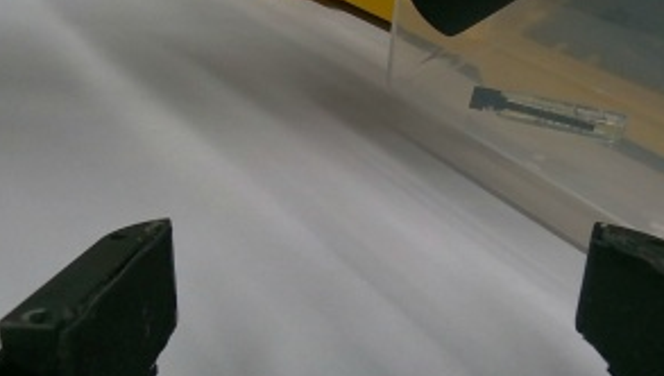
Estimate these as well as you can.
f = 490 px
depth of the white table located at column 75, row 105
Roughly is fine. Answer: 23 centimetres
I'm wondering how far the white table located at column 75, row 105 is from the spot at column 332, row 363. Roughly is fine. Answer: 17 centimetres
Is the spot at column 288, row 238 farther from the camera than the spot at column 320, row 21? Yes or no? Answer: No
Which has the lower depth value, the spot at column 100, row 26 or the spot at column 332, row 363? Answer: The spot at column 332, row 363
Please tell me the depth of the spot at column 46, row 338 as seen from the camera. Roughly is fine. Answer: 6 centimetres
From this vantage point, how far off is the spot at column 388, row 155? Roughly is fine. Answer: 21 centimetres
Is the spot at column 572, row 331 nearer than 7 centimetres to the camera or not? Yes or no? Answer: No
